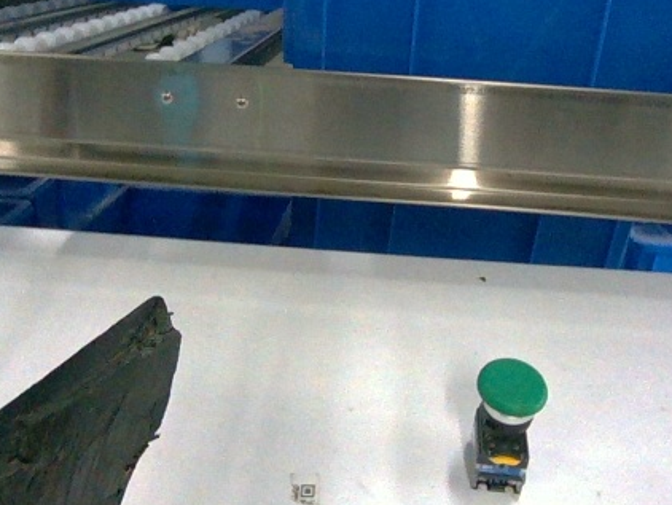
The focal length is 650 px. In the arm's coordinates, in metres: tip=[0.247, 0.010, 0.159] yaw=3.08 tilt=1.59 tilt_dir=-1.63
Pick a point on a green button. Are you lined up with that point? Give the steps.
Green button: at (507, 424)
Where the gripper would land if lowered straight down: below the picture
Gap right in the picture ≈ 0.060 m
Gap up in the picture ≈ 0.153 m
Picture right, in the arm's axes = (cos(yaw), sin(yaw)) = (cos(3.08), sin(3.08)) = (-0.998, 0.062)
Picture up, in the arm's axes = (-sin(yaw), cos(yaw)) = (-0.062, -0.998)
Move = gap right * picture right + gap up * picture up = 0.060 * (-0.998, 0.062) + 0.153 * (-0.062, -0.998) = (-0.069, -0.149) m
Goal = tip + move = (0.247, 0.010) + (-0.069, -0.149) = (0.178, -0.139) m
Length of the move = sqrt((-0.069)^2 + (-0.149)^2) = 0.164 m
Lined up (within 0.02 m)? 0.164 >= 0.02, so no
